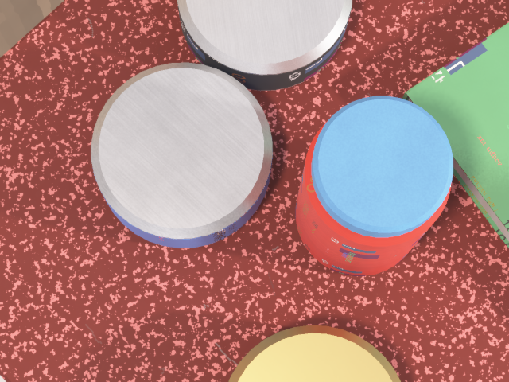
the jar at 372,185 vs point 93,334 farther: point 93,334
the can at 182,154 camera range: 559 mm
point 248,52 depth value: 570 mm
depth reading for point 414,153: 480 mm
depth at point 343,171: 478 mm
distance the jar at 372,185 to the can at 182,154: 116 mm
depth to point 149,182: 556 mm
